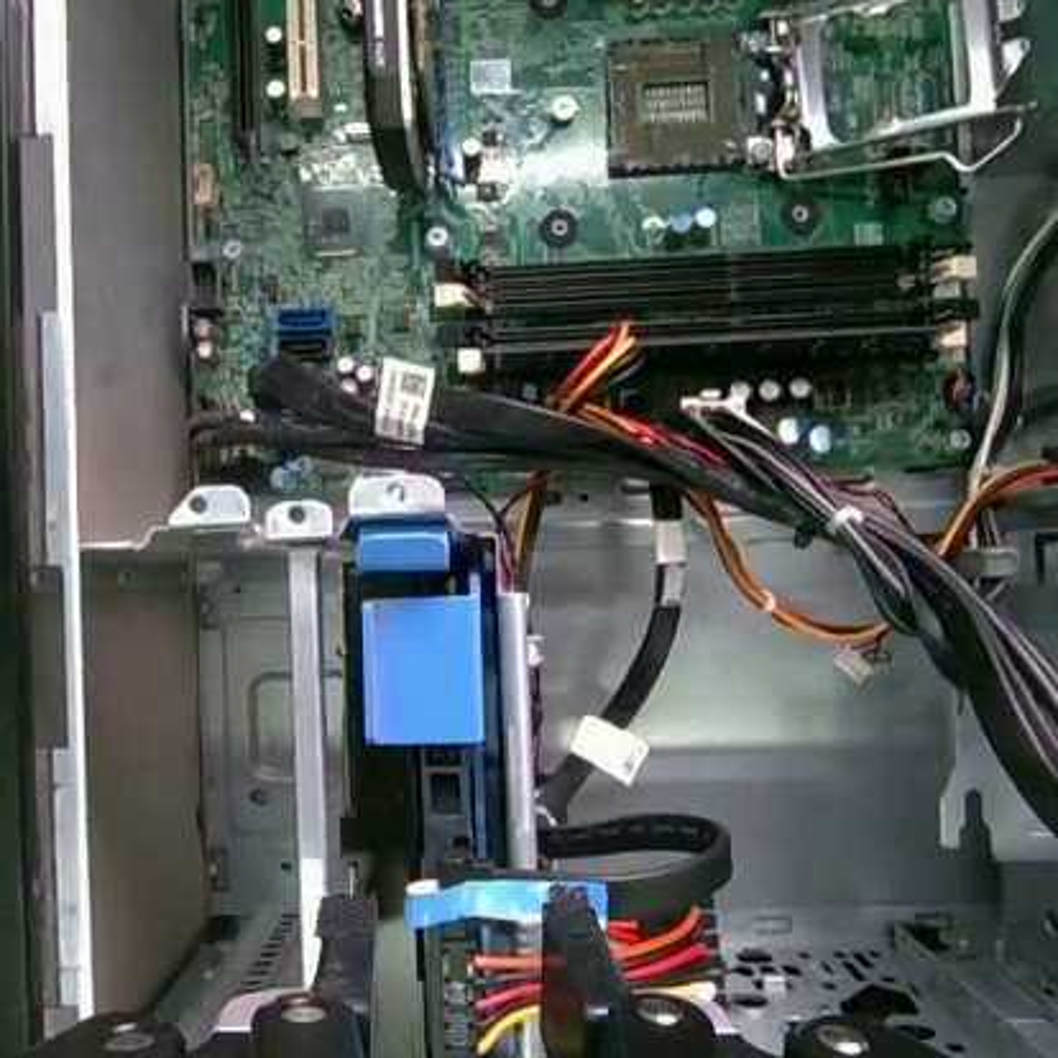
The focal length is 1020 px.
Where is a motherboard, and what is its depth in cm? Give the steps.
Position in the image: (481, 136)
Edge pixels: (190, 194), (962, 194)
Span in the image = 962 - 190 = 772 px
Actual span ≈ 24.1 cm
Distance from the camera = focal length * actual span / span in the image = 1020 * 24.1 / 772 = 31.8 cm
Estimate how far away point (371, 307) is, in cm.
32.3
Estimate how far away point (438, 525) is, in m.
0.18
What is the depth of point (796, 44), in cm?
31.1
